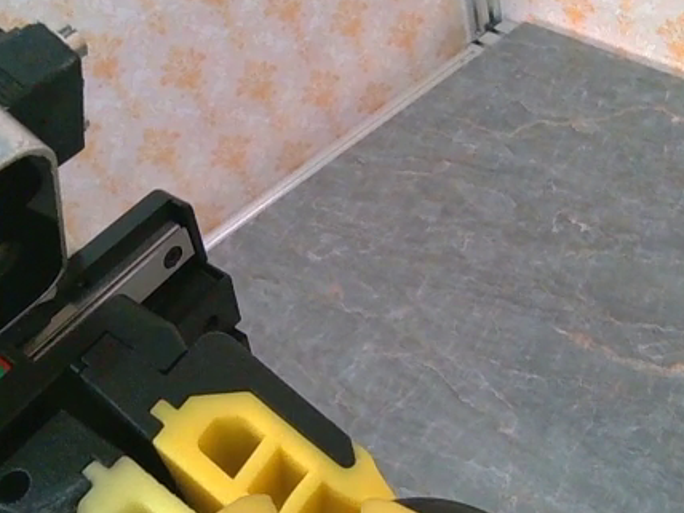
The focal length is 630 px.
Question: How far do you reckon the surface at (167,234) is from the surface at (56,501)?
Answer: about 6.5 cm

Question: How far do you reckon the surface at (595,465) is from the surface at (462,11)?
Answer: about 65.5 cm

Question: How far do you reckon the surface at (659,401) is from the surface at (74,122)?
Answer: about 48.6 cm

